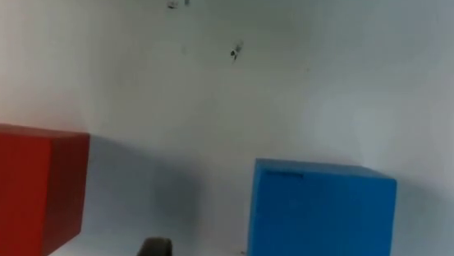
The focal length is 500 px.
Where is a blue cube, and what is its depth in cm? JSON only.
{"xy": [322, 235], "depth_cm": 18.3}
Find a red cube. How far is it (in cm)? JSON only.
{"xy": [6, 188], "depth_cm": 19.3}
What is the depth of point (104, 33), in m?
0.24
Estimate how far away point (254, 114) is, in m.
0.23
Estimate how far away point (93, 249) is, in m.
0.24
